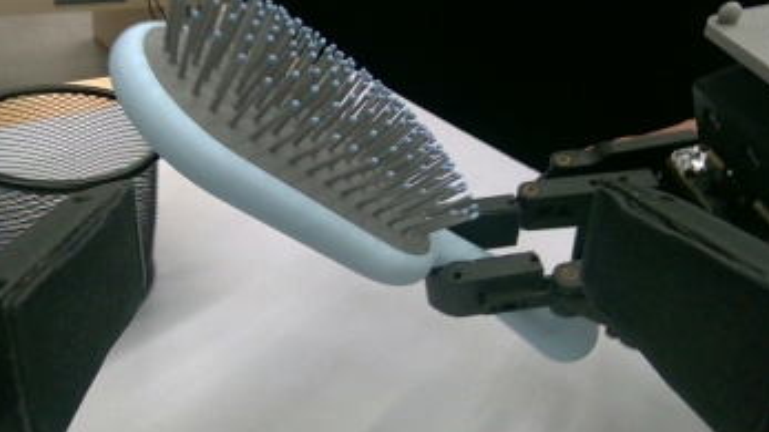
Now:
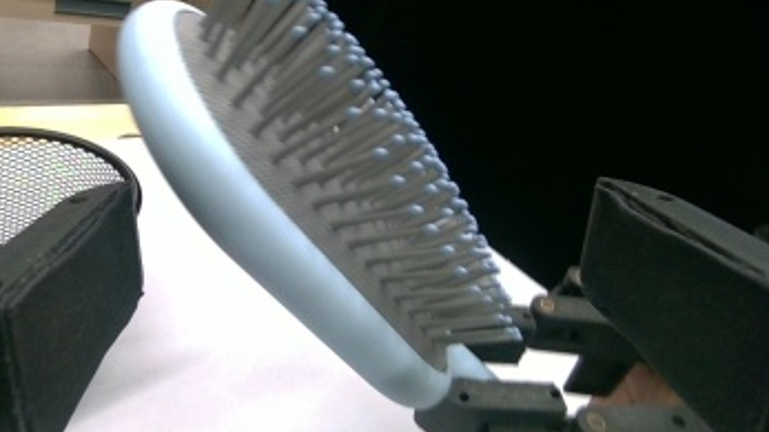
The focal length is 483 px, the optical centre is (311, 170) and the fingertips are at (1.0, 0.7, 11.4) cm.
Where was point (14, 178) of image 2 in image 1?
[49, 129]
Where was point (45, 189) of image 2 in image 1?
[78, 133]
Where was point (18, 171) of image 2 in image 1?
[52, 124]
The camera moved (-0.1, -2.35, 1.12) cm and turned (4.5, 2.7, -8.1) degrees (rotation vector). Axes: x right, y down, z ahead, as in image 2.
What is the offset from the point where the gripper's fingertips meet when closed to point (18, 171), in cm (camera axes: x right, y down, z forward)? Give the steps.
Match in image 1: (52, 124)
Lens distortion: small
Without the rotation = (52, 124) rotated by (-4.5, -2.7, 8.1) degrees = (31, 123)
Shift in y = 123 - 171 = -48 px
Pixels from centre = 123 - 170 = -47 px
Depth = (focal length * move down - pixels from centre * move ahead) / shift = (483 * (-2.35) - (-47) * 1.12) / (-48) = (-1135.05 - (-52.64)) / (-48) = -1082.41 / (-48) = 22.6 cm
Right of the camera = (x - centre x) * depth / focal length = (18 - 311) * 22.6 / 483 = -13.7 cm
Down from the camera = (y - centre y) * depth / focal length = (171 - 170) * 22.6 / 483 = 0.0 cm
From the fingertips = (right, down, depth) - fingertips = (-13.7, 0.0, 22.6) - (1.0, 0.7, 11.4) = (-14.7, -0.7, 11.2) cm
Would the fingertips close on that exact spot? no
